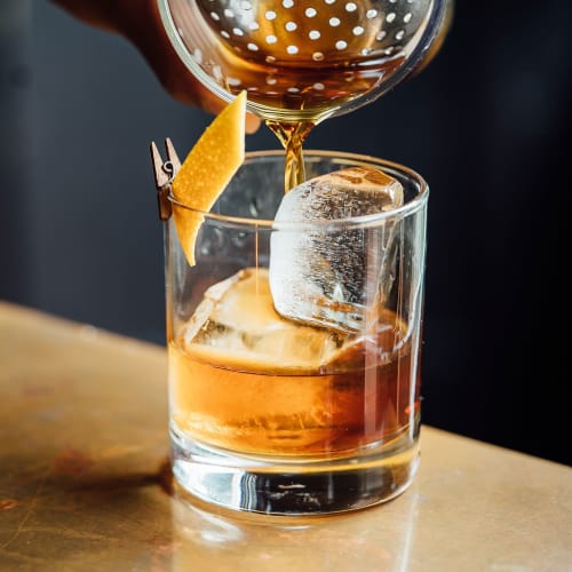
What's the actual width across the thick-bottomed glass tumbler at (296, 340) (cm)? 8cm
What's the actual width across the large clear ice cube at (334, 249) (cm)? 4cm
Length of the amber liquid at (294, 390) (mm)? 78mm
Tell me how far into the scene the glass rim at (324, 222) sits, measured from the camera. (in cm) 50cm
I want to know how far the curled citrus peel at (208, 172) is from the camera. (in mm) 526mm
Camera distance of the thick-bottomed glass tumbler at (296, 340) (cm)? 52cm
